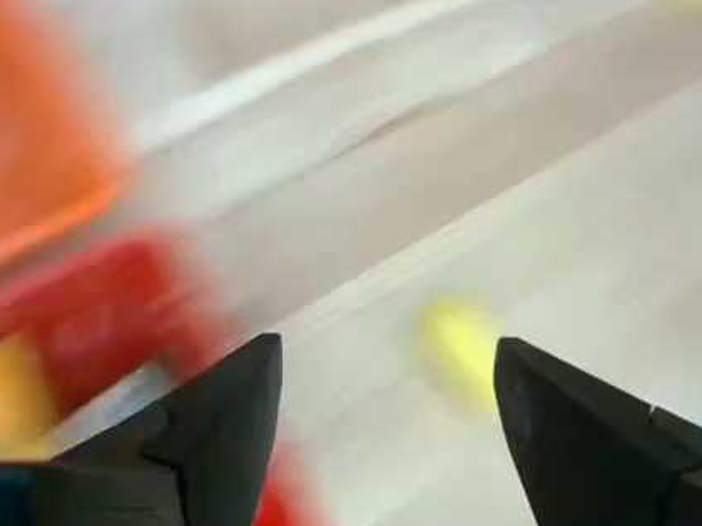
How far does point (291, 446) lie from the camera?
0.704 ft

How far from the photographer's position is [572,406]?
78mm

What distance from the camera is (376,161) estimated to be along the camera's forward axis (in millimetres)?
233

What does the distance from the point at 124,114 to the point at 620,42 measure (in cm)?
24.9

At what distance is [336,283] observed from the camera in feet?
0.74

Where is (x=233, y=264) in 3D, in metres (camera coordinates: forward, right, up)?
(0.210, -0.046, -0.001)

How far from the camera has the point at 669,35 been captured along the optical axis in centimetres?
29.8

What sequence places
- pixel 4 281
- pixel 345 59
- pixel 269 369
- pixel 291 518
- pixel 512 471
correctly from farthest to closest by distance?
pixel 512 471 → pixel 345 59 → pixel 291 518 → pixel 4 281 → pixel 269 369

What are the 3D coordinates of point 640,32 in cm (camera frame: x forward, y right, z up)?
(29.1, 15.4, 12.3)

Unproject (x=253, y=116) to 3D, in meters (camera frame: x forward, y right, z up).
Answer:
(0.215, -0.039, 0.059)

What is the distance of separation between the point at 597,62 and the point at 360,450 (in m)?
0.23

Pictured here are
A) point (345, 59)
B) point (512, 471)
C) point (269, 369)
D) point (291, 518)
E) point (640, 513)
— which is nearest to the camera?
point (640, 513)

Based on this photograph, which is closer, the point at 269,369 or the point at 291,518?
the point at 269,369

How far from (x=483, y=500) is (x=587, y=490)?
188 mm

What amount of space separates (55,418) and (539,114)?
0.24m

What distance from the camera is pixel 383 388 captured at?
9.04 inches

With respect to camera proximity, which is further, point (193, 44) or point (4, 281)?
point (193, 44)

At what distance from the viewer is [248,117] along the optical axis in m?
0.21

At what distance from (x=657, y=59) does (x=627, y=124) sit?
44 millimetres

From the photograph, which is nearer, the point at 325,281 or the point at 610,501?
the point at 610,501

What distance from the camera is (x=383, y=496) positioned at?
0.746ft

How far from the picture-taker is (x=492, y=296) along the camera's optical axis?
251 millimetres

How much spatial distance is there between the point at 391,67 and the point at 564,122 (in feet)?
0.31
